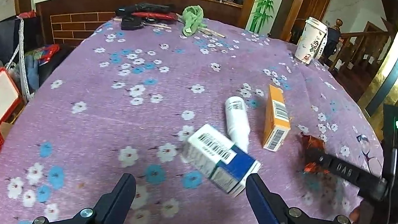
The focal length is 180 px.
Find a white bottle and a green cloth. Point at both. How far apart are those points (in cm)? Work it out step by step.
White bottle: pixel (237, 121), depth ≈ 22.7 cm
Green cloth: pixel (193, 19), depth ≈ 47.8 cm
Offset in the image plane ≈ 33.0 cm
Depth offset = 47.8 - 22.7 = 25.1 cm
Total distance = sqrt(offset in the image plane^2 + depth offset^2) = sqrt(33.0^2 + 25.1^2) = 41.5 cm
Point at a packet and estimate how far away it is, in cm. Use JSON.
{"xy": [310, 143], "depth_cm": 23.1}
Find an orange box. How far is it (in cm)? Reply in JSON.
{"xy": [277, 118], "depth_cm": 21.6}
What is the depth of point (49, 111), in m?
0.205
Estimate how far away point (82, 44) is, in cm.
34.8
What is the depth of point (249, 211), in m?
0.174
